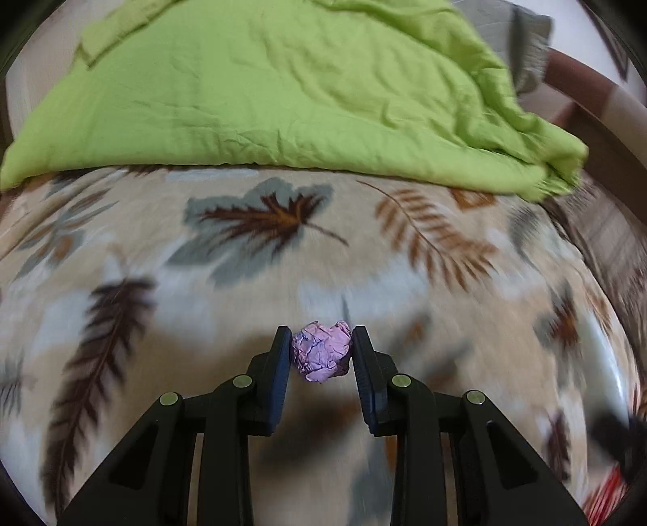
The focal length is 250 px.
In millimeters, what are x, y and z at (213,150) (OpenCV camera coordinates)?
(-124, -134, 239)

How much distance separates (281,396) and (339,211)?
191 mm

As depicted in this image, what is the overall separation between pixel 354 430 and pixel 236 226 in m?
0.18

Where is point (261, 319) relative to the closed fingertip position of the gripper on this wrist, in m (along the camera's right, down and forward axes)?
(-0.040, -0.003, 0.025)

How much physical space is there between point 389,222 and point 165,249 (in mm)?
210

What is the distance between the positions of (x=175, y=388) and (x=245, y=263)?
10.4 centimetres

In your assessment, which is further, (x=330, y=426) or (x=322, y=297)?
(x=322, y=297)

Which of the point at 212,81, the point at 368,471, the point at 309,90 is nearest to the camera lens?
the point at 368,471

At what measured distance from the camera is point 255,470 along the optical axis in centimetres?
9.6

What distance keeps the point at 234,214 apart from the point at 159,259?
3.15 inches

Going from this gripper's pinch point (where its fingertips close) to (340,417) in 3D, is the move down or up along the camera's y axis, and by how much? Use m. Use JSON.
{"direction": "down", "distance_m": 0.050}

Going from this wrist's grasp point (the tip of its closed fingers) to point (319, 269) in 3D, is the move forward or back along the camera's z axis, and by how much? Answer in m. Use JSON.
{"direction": "forward", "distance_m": 0.058}

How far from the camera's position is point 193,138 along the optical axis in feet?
0.74

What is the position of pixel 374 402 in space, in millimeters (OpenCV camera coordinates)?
(17, 43, 72)

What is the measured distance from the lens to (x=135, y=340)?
12.4cm

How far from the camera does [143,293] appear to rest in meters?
0.15

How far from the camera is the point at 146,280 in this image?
0.15 meters

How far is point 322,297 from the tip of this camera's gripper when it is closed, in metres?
0.04

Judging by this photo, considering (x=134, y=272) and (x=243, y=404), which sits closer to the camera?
(x=243, y=404)

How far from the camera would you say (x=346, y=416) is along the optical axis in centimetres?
12.5

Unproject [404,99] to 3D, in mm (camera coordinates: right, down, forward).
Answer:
(128, -267, 308)

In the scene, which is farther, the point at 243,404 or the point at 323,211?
the point at 323,211

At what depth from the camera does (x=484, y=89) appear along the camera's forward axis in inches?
12.90

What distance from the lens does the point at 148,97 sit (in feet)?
0.64

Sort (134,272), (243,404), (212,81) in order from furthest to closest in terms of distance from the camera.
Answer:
(212,81) → (134,272) → (243,404)

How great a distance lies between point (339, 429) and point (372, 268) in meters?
0.12

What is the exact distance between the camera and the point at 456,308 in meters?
0.19
